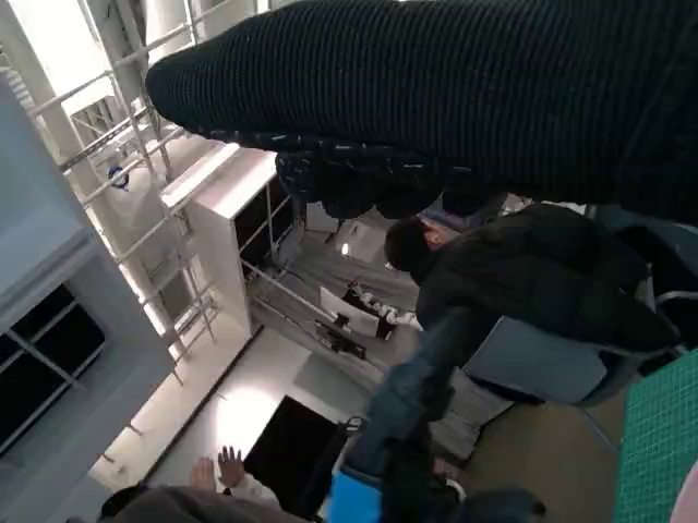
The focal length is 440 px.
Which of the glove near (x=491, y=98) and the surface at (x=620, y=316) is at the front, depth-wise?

the glove near (x=491, y=98)

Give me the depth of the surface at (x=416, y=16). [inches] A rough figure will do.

3 inches

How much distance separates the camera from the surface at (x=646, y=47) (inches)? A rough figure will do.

2 inches

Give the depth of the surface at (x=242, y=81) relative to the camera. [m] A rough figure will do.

0.08 meters

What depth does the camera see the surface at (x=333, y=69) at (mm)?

76 millimeters

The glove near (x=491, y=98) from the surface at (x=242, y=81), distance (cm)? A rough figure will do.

5 centimeters

